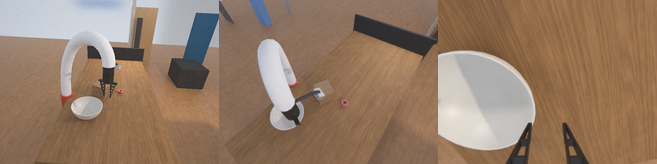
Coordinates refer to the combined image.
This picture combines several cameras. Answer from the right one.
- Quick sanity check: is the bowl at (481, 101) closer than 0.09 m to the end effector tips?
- no
